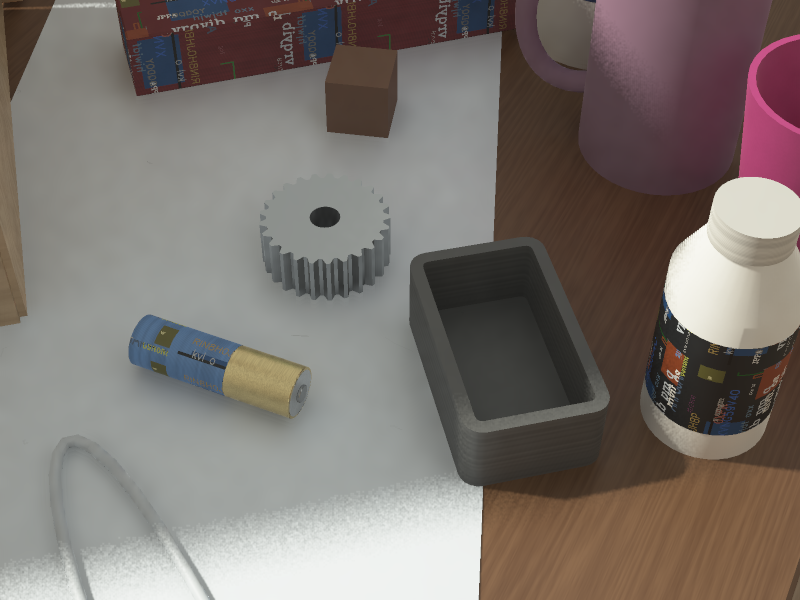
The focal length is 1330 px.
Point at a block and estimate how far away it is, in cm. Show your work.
Position in the image: (361, 91)
Opposite edges: (356, 134), (365, 47)
Size in the image = sqrt((365 - 356)^2 + (134 - 47)^2) = 87 px
Actual size ≈ 4.1 cm
Depth = focal length * actual size / size in the image = 1330 * 4.1 / 87 = 62.7 cm
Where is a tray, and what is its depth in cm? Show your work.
Position in the image: (506, 361)
Opposite edges: (472, 245), (546, 473)
Size in the image = sqrt((546 - 472)^2 + (473 - 245)^2) = 240 px
Actual size ≈ 9.7 cm
Depth = focal length * actual size / size in the image = 1330 * 9.7 / 240 = 53.8 cm
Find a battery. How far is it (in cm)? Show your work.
Position in the image: (220, 365)
Opposite edges: (131, 336), (307, 395)
Size in the image = sqrt((307 - 131)^2 + (395 - 336)^2) = 186 px
Actual size ≈ 7.3 cm
Depth = focal length * actual size / size in the image = 1330 * 7.3 / 186 = 52.2 cm
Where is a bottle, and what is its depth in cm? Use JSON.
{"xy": [726, 323], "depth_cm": 45.0}
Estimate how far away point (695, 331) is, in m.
0.461
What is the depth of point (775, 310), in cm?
44.9
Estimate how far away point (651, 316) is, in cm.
55.4
